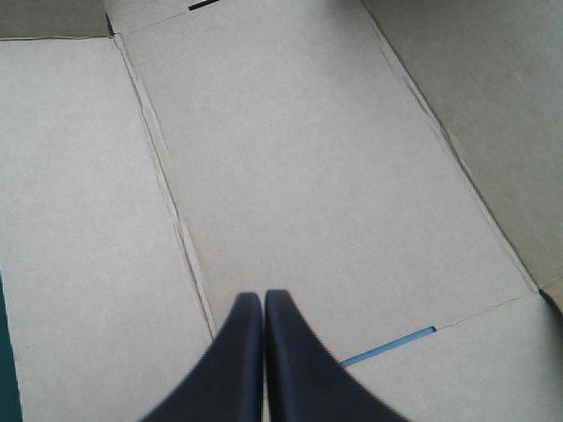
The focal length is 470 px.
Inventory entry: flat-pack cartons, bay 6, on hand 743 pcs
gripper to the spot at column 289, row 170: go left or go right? Right.
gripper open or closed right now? closed, or very nearly
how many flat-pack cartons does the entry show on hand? The entry shows 743 pcs on hand.
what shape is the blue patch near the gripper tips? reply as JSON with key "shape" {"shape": "thin strip"}
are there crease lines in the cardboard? yes, several creases
